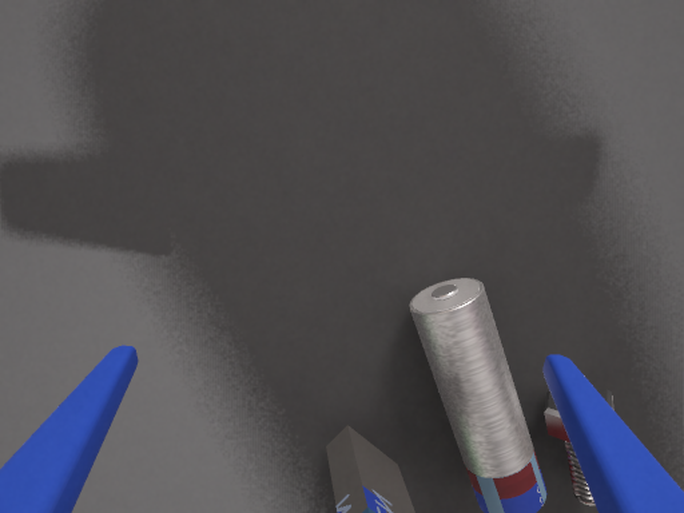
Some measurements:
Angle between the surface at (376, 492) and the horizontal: 90 degrees
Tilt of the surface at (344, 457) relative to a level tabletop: 90 degrees
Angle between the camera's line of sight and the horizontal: 74 degrees
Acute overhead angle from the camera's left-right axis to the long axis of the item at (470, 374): 70 degrees
